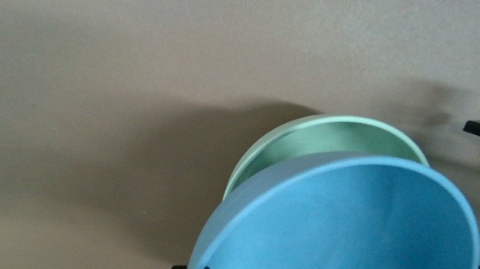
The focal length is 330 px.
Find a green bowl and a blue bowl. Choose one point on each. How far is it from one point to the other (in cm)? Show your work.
Green bowl: at (319, 133), depth ≈ 21.2 cm
Blue bowl: at (354, 245), depth ≈ 17.9 cm
Offset across the image ≈ 6.6 cm
Depth offset = 21.2 − 17.9 = 3.3 cm
Distance = √(offset across the image² + depth offset²) = √(6.6² + 3.3²) = 7.4 cm
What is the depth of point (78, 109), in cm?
22.8
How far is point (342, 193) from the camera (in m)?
0.167
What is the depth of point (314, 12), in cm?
20.6
